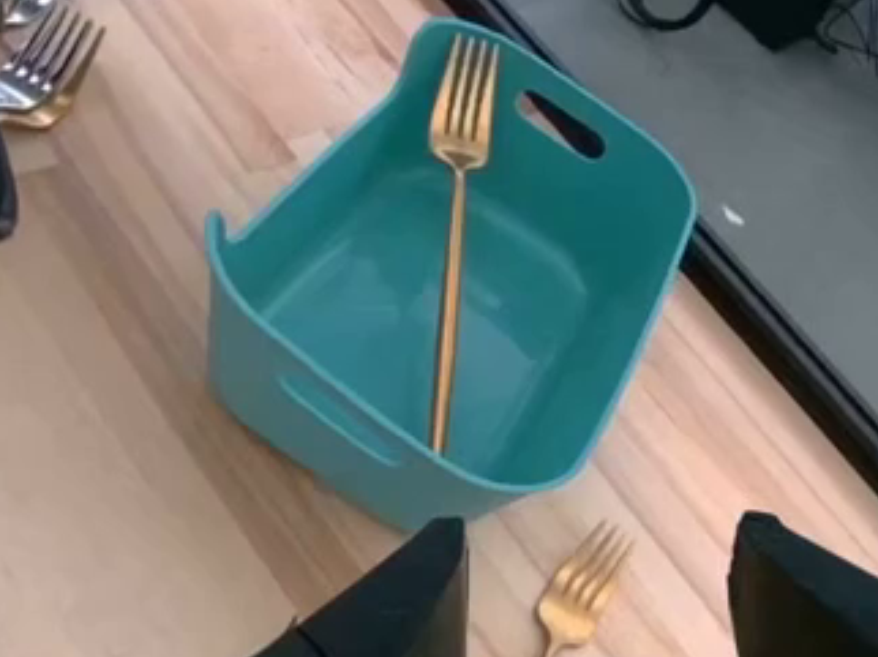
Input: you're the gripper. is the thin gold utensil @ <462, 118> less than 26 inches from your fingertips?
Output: Yes.
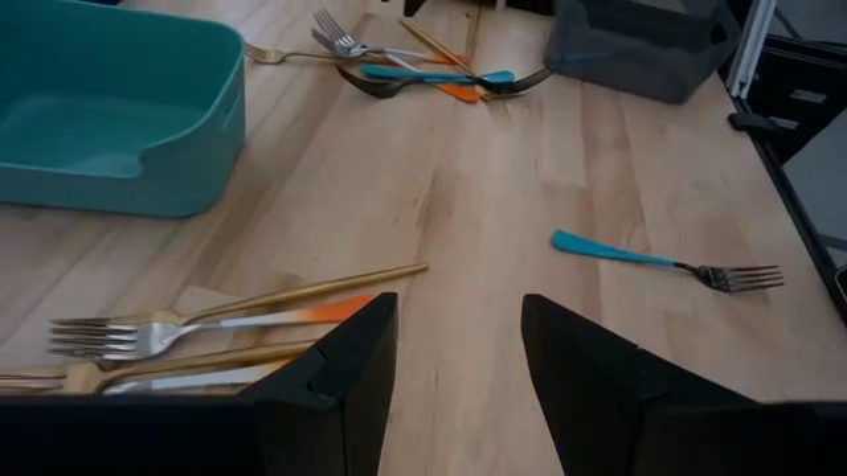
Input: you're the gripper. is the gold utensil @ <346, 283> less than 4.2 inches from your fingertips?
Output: No.
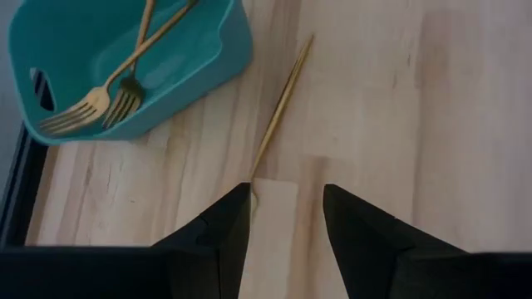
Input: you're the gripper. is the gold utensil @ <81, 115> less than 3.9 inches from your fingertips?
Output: No.
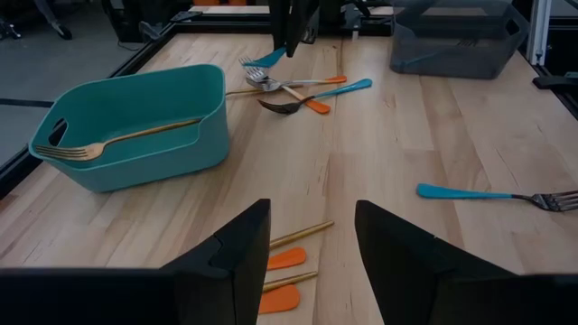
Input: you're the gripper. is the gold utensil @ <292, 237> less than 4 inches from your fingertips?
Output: No.
